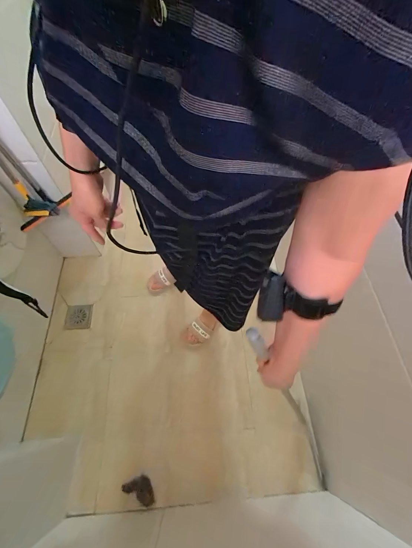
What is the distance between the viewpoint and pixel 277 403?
105.6 cm

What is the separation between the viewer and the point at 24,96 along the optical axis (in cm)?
71.8

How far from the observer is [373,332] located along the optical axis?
2.092ft

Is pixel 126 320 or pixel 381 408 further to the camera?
pixel 126 320

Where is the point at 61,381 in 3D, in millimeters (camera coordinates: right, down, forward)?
(-606, 452, 1025)

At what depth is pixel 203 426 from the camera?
3.230 ft

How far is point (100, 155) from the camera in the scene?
0.859ft

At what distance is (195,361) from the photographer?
111.0 cm

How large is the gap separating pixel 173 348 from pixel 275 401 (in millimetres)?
502

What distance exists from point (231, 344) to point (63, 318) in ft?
2.704

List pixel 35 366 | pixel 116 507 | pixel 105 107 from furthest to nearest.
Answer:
1. pixel 35 366
2. pixel 116 507
3. pixel 105 107

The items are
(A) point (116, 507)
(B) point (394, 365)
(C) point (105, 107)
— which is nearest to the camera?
(C) point (105, 107)

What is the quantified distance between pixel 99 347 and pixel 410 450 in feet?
3.588

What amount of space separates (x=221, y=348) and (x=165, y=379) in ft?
0.919

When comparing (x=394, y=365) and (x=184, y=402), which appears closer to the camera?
(x=394, y=365)

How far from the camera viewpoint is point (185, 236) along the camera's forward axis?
1.408ft

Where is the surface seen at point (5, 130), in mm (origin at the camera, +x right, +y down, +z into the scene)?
(-614, -438, 747)

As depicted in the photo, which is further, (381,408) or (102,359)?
(102,359)

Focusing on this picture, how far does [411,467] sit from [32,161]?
4.319ft

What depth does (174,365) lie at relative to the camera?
1092 millimetres

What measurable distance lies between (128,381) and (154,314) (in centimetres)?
31.5

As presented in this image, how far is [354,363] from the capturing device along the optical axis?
66.1cm

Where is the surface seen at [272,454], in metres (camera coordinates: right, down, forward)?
(0.262, 0.709, 0.959)
